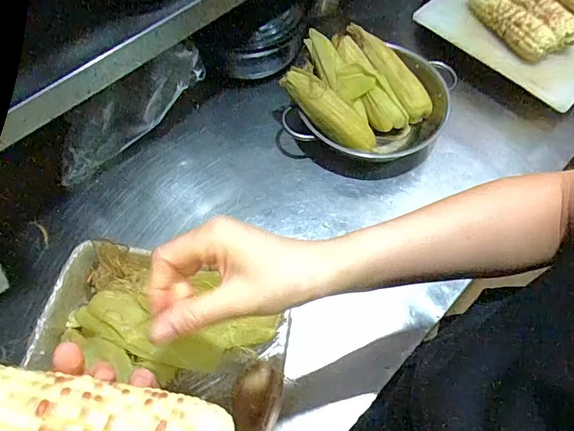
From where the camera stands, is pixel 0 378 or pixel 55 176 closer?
pixel 0 378

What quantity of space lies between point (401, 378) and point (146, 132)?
56.8cm

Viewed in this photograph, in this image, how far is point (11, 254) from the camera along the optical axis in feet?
2.246

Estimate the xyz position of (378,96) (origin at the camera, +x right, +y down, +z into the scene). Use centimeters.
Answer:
(16.6, -21.5, 77.9)

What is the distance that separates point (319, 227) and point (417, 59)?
39.5 centimetres

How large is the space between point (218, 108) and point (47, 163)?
0.983ft

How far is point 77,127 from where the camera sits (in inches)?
27.82

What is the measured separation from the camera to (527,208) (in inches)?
12.81

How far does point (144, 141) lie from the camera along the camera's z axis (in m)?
0.756

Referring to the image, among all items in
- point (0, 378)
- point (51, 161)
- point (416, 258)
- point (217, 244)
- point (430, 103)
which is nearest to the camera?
point (0, 378)

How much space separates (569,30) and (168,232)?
0.817m

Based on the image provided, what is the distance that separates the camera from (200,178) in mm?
760

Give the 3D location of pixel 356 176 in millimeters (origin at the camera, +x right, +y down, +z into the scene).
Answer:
(128, -71, 788)

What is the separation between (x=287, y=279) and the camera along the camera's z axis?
0.283 m

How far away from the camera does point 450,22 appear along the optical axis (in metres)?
0.856

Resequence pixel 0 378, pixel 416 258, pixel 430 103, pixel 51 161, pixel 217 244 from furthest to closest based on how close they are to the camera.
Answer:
1. pixel 430 103
2. pixel 51 161
3. pixel 416 258
4. pixel 217 244
5. pixel 0 378

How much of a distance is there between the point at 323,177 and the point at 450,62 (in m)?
0.352

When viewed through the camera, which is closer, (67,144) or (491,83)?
(67,144)

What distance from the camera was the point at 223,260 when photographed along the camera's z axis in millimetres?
280

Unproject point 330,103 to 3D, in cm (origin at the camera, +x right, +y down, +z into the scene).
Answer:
(7.3, -18.7, 72.0)

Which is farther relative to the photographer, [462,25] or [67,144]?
[462,25]

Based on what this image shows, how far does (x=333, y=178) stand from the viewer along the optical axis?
0.759m

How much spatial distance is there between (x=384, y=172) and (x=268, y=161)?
210 millimetres
